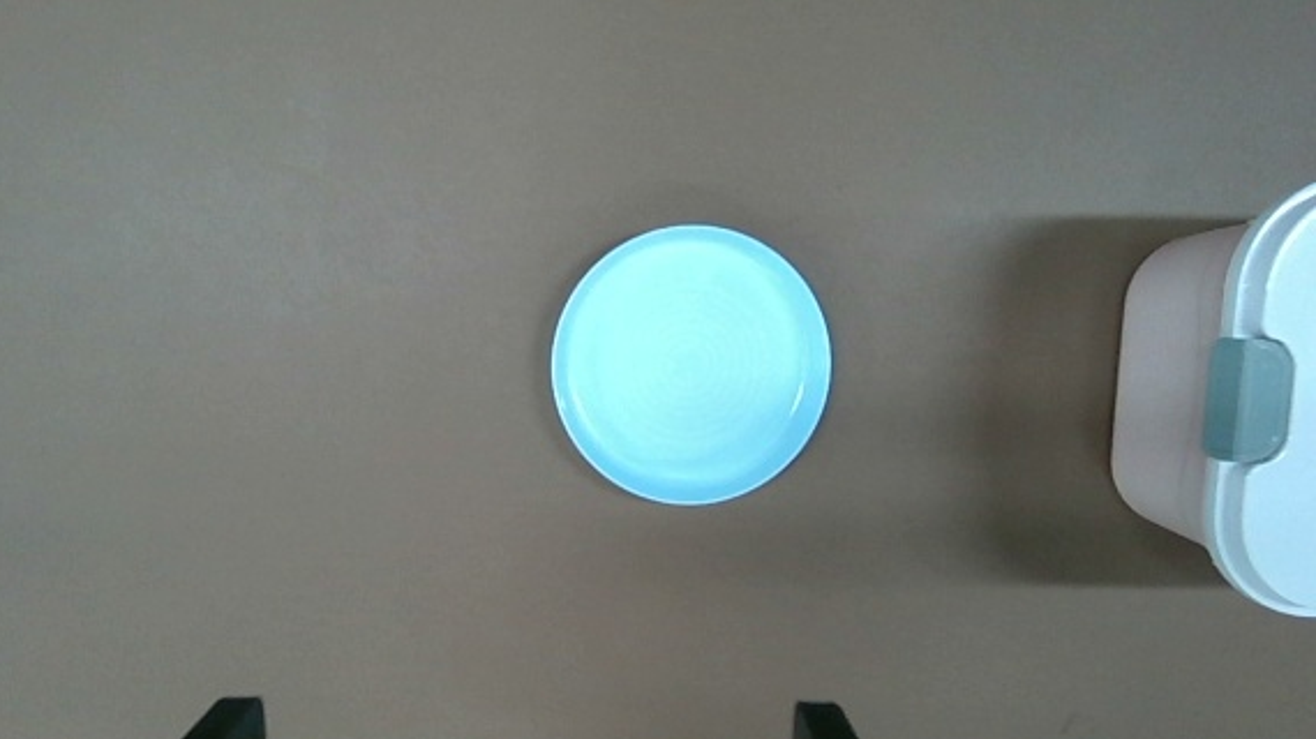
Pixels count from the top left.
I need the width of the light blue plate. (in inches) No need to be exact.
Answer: 7 inches or so.
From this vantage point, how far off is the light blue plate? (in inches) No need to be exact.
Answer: It's roughly 24 inches from the lens.
